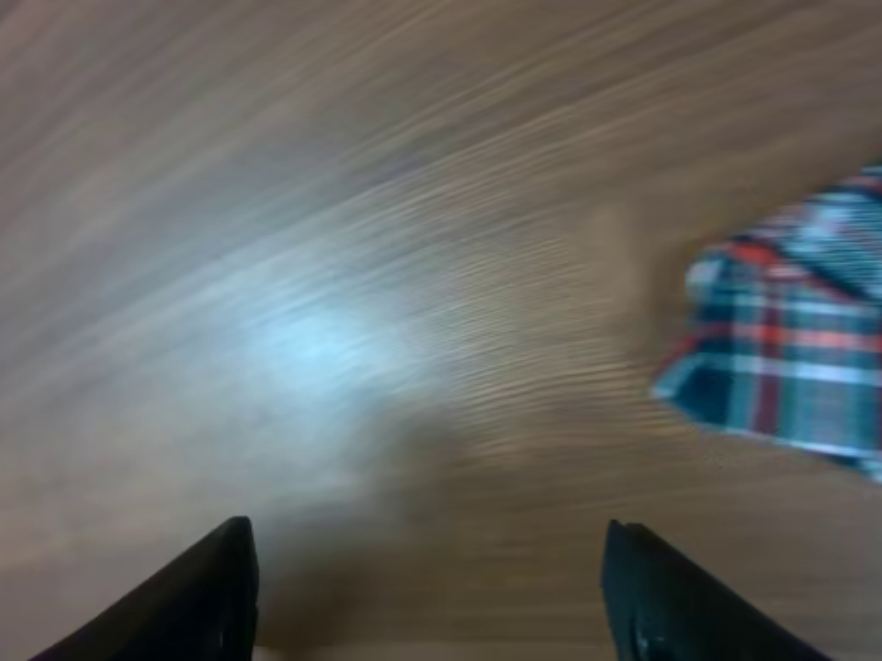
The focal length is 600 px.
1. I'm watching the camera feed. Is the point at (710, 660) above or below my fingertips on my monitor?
Below.
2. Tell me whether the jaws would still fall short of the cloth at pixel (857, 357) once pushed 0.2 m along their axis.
No.
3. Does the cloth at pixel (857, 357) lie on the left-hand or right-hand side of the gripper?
right
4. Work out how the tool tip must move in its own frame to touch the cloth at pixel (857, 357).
Right 0.138 m / down 0.020 m / forward 0.106 m.
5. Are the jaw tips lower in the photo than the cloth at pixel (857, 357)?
Yes.
